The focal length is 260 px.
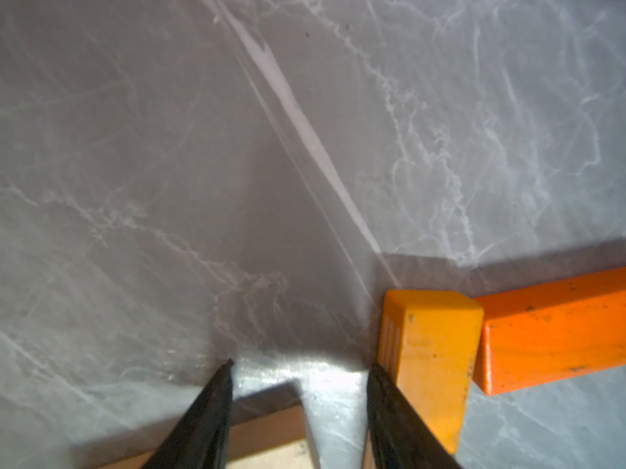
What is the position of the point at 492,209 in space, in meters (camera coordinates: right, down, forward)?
(0.064, -0.009, 0.096)

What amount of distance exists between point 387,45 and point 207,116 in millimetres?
59

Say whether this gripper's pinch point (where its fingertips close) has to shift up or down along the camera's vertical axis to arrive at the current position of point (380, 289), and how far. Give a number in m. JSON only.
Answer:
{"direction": "up", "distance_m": 0.030}

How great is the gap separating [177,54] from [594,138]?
0.462 feet

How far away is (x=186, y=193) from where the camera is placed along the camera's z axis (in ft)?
0.268

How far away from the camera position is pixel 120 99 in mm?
74

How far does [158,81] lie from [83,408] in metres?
0.109

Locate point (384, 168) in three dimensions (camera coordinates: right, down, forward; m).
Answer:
(0.024, -0.021, 0.088)

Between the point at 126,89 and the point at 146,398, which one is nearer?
the point at 126,89

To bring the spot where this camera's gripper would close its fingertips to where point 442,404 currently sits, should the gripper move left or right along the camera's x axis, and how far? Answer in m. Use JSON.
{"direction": "right", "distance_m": 0.048}

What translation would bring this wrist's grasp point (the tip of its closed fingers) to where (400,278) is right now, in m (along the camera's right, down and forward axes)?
(0.036, -0.034, 0.001)

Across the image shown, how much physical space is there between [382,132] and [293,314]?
0.066 metres

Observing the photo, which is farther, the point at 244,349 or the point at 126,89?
the point at 244,349

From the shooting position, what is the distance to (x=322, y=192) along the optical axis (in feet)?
0.287

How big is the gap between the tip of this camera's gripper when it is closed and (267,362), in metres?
0.014

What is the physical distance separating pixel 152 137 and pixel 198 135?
0.53 inches

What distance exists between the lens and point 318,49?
0.257 feet

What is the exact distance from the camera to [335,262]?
93mm

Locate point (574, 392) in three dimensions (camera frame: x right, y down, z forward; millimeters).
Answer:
(112, 63, 119)

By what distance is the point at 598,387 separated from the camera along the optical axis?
120mm

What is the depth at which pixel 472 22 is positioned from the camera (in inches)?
3.26

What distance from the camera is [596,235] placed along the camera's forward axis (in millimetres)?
104

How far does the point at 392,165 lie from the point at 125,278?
95mm

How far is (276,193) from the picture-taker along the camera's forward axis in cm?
8.5
